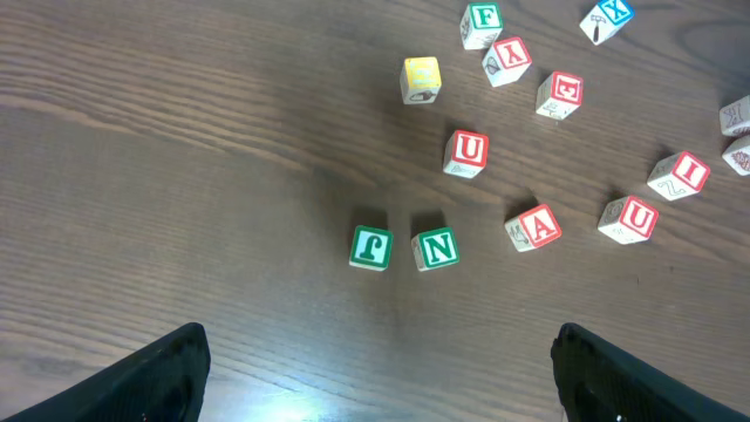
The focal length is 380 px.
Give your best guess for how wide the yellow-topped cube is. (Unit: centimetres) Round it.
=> About 4 cm
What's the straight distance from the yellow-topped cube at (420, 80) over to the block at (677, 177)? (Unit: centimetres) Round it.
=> About 25 cm
